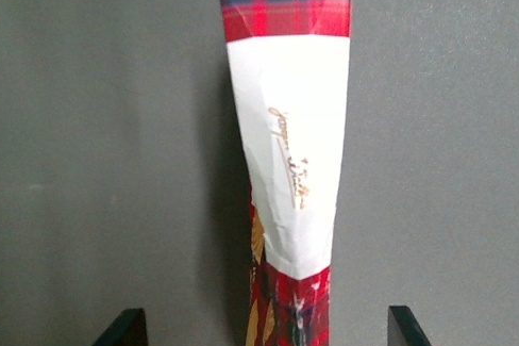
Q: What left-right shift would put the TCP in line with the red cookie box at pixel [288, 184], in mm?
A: right: 10
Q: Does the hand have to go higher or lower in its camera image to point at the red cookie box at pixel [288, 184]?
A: up
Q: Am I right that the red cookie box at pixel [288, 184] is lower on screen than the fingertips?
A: no
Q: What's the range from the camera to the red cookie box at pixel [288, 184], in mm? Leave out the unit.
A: 124
